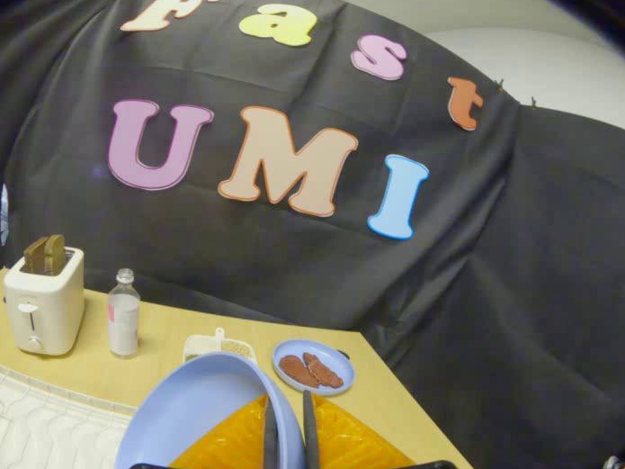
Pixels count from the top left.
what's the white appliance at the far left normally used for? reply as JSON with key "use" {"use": "toasting bread"}
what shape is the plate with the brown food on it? round
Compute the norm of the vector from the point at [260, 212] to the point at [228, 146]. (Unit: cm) Estimated: 23.6 centimetres.
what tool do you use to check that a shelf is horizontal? a spirit level
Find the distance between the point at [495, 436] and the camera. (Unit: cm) The depth is 60.3 centimetres.
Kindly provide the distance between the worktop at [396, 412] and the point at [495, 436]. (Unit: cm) My estimate is 54.7 centimetres.
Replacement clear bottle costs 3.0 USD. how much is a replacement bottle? 3.0 USD
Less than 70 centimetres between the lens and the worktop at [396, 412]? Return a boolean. true
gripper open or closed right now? closed, on the blue dish
